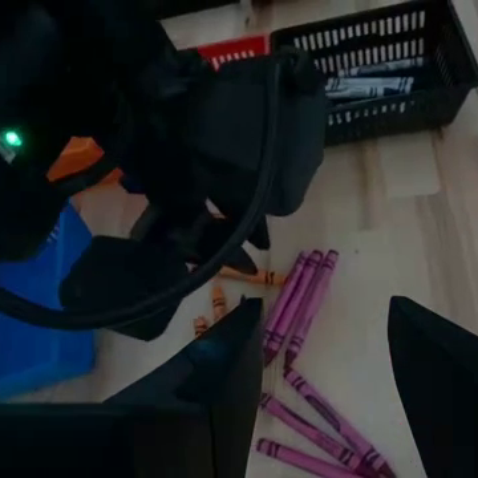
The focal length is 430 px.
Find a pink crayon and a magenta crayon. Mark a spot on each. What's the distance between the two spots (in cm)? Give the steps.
Pink crayon: pixel (311, 304), depth ≈ 30.2 cm
Magenta crayon: pixel (340, 424), depth ≈ 26.2 cm
Difference in the image plane ≈ 6.9 cm
Depth difference = 30.2 - 26.2 = 4.0 cm
Straight-line distance = √(difference in the image plane² + depth difference²) = √(6.9² + 4.0²) = 8.0 cm
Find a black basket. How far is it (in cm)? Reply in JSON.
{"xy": [413, 28], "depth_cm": 37.9}
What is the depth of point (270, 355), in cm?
29.2
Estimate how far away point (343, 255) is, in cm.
32.2
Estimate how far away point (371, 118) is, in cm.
34.0
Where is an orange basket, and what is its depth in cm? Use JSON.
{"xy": [84, 153], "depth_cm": 36.4}
